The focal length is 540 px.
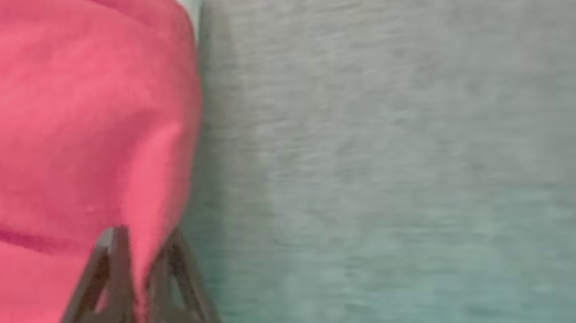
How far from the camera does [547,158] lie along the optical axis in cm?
11.7

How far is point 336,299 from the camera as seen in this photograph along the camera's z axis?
11.0 cm

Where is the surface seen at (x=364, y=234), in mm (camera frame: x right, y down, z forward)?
(14, 15, 115)

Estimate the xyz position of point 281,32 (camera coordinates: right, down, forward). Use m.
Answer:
(-0.002, -0.033, 0.145)

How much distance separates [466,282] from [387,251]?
1.4cm

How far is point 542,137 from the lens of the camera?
0.120 m

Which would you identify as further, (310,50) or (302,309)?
(310,50)

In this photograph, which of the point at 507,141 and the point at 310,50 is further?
the point at 310,50

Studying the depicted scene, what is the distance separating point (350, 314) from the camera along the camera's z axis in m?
0.108

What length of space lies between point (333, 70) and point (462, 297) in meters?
0.058

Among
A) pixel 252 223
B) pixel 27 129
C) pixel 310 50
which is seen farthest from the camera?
pixel 310 50

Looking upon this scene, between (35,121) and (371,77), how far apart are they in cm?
7.5

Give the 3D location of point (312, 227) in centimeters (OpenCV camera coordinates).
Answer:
(0.5, 1.4, 11.7)

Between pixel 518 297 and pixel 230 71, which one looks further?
pixel 230 71

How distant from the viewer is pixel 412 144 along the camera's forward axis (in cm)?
12.3

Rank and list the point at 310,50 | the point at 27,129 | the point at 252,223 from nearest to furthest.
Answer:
the point at 27,129
the point at 252,223
the point at 310,50

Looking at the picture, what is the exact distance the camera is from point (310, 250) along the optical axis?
11.5 cm

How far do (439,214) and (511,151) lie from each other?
0.060 feet

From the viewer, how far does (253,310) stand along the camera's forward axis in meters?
0.111

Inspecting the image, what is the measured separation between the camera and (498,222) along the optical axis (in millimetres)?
113

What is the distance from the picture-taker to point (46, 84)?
0.106m

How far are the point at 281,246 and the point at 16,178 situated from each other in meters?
0.057
